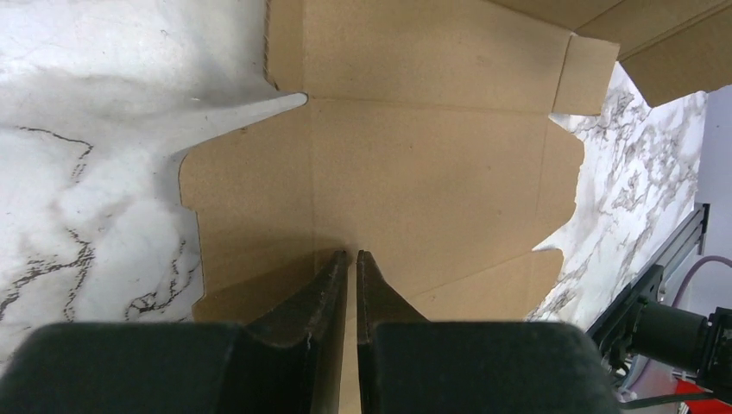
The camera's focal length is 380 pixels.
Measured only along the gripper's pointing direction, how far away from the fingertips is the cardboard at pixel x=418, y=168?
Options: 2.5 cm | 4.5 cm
4.5 cm
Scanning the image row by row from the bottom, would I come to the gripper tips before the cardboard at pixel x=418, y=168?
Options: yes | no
yes
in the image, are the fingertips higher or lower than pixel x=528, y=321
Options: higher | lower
higher
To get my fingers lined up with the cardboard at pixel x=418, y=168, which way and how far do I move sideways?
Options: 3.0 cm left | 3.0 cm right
3.0 cm right
